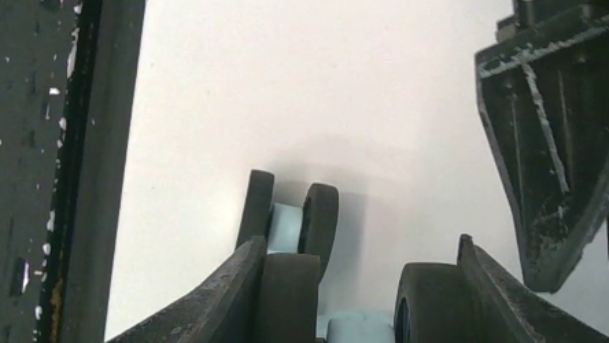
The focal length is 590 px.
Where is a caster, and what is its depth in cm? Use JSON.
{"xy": [299, 229], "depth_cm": 30.8}
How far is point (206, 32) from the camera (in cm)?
33.6
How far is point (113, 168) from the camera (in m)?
0.323
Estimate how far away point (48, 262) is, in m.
0.311
